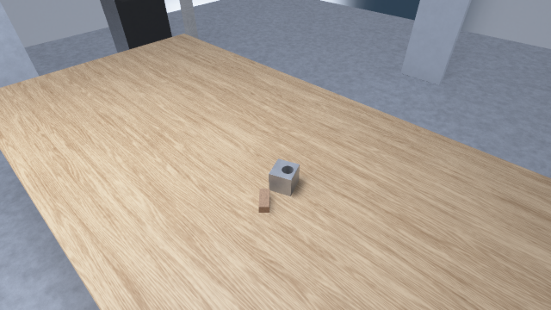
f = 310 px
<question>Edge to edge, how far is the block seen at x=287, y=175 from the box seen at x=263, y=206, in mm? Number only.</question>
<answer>12</answer>
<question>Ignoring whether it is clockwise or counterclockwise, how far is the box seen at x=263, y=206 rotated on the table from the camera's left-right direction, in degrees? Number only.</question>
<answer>90</answer>
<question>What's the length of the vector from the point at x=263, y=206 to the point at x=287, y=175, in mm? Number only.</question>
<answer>96</answer>
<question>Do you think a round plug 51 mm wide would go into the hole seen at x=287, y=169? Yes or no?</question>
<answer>no</answer>
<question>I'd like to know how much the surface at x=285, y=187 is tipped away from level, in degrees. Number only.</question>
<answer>90</answer>
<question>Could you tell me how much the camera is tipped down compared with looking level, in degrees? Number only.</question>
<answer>40</answer>
